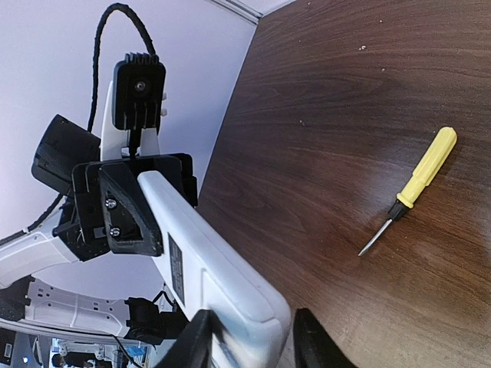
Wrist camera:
the screwdriver side relative to gripper (left/right)	Right
gripper centering move for the black label seen at (176, 254)	3.4 cm to the left, 1.4 cm up
the screwdriver depth along approach from the gripper tips	11.6 cm
TCP approach distance the black label seen at (176, 254)	2.5 cm
